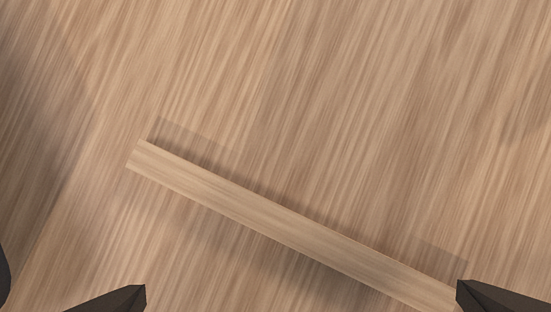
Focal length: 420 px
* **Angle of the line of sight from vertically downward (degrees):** 6°
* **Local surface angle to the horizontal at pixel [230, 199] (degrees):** 0°
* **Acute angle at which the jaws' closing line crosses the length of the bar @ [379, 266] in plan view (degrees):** 26°
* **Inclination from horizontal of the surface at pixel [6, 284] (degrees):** 90°
